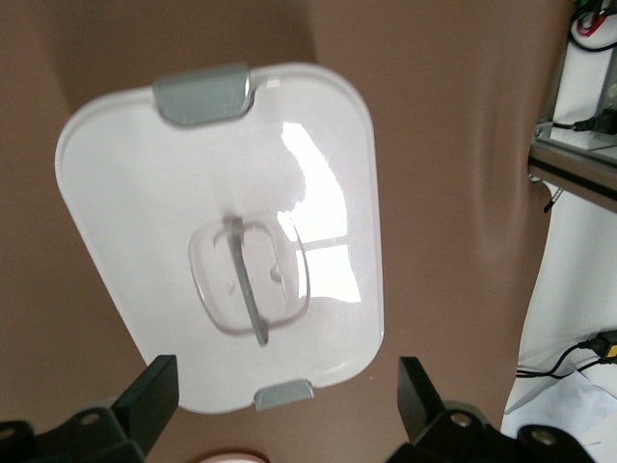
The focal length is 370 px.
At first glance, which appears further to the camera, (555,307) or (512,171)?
(555,307)

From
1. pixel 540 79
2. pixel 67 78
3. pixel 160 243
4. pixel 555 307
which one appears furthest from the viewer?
pixel 555 307

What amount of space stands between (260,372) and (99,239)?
0.200 m

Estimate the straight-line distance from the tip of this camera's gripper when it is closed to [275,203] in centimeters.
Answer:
16.3

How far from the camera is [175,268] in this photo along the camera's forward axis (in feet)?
1.014

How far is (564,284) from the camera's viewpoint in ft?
2.081

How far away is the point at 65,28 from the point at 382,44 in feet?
1.024

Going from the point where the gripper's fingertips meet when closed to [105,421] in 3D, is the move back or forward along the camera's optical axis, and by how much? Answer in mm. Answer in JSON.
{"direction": "back", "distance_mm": 61}

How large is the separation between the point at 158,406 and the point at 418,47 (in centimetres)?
42.6

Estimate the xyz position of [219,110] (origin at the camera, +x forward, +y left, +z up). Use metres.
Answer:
(0.255, 0.063, 0.086)

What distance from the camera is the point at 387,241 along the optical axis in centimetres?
52.4

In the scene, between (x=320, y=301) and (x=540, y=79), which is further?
(x=540, y=79)

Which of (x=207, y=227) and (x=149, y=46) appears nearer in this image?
(x=207, y=227)

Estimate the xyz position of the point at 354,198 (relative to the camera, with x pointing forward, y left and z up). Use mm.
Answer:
(310, -35, 31)

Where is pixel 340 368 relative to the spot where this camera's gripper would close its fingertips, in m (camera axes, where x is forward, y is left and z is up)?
(0.235, -0.042, -0.081)

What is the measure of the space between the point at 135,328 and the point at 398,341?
1.413 feet

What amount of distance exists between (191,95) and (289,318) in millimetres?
214

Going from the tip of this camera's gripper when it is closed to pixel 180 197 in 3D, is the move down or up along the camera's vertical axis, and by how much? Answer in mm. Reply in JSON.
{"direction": "up", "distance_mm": 91}

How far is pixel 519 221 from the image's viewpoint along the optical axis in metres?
0.547

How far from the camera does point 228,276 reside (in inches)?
12.73

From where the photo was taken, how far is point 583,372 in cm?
76.3

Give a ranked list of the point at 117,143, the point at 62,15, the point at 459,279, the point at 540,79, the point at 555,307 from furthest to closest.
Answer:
the point at 555,307
the point at 459,279
the point at 540,79
the point at 62,15
the point at 117,143

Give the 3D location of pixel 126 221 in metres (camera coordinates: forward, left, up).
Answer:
(0.282, 0.140, 0.011)

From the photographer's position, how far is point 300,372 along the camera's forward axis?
0.391m

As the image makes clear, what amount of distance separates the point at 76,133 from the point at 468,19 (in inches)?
15.91

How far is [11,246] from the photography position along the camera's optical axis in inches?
16.77

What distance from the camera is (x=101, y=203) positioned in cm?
27.2
